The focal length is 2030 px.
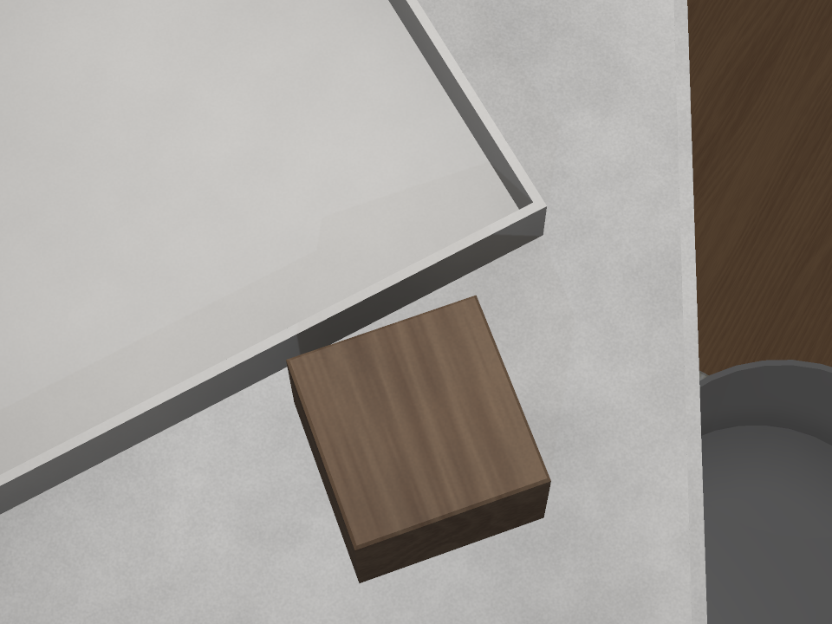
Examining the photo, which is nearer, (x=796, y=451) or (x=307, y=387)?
(x=307, y=387)

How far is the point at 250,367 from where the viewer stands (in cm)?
54.3

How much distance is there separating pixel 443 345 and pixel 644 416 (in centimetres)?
6.6

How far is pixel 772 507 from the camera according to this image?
1.102 m

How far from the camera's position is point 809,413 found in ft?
3.578

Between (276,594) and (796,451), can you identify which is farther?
(796,451)

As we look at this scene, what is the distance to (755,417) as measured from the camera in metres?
1.107

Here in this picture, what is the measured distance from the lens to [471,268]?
0.564 meters

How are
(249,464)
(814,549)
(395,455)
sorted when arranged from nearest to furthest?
(395,455), (249,464), (814,549)

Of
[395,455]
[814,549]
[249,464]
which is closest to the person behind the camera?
[395,455]

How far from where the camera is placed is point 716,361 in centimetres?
178.5

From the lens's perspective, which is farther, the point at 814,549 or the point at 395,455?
the point at 814,549

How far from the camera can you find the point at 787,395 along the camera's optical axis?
1074 millimetres

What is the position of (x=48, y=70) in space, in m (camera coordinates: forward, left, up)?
(0.588, 0.106, 0.070)

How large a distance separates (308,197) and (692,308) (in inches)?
4.41

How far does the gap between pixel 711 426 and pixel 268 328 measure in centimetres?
58.9

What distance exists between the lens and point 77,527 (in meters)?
0.541

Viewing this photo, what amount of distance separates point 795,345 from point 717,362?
72 millimetres

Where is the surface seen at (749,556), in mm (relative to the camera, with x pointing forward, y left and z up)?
(1092, -180, -132)

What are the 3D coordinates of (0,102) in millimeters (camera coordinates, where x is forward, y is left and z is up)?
(584, 120, 60)

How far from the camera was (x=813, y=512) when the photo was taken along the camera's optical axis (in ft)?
3.612

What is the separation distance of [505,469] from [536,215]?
0.266ft

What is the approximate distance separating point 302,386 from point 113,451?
0.063m
